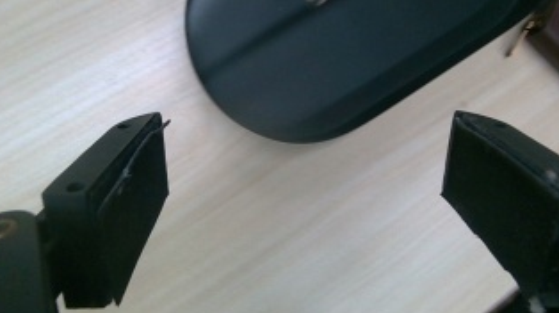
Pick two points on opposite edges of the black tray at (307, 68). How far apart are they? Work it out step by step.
Physical size: about 24.9 cm
Edges: (186, 19), (520, 19)
Size in pixels = 520 - 186 = 334 px
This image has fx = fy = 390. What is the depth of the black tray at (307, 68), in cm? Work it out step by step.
Depth = focal length * physical size / size in pixels = 390 * 24.9 / 334 = 29.1 cm
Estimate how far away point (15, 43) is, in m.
0.242
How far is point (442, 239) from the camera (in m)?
0.294
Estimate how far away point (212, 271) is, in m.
0.263
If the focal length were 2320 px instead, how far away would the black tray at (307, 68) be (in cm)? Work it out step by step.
Depth = focal length * physical size / size in pixels = 2320 * 24.9 / 334 = 173.0 cm
